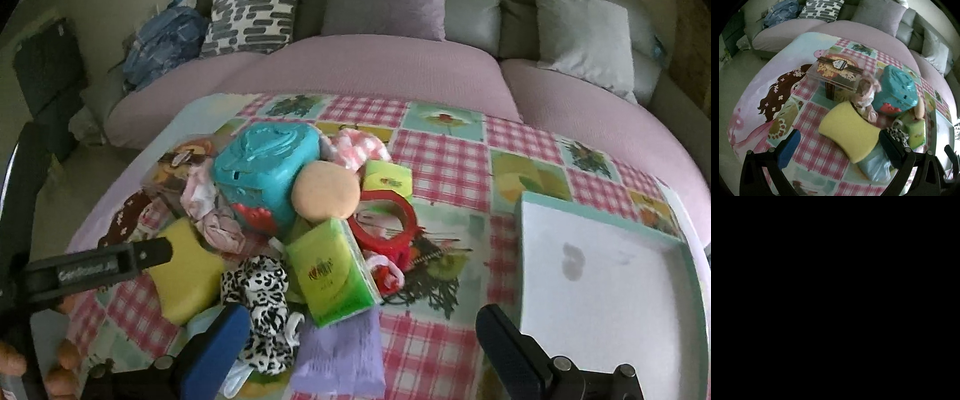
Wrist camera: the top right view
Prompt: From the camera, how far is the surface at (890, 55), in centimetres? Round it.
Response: 36 centimetres

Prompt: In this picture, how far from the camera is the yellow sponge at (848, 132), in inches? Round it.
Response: 6 inches

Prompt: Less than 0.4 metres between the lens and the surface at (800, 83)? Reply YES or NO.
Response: YES

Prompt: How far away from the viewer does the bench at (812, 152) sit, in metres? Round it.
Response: 0.15 metres

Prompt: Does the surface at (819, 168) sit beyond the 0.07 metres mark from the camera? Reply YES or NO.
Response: YES

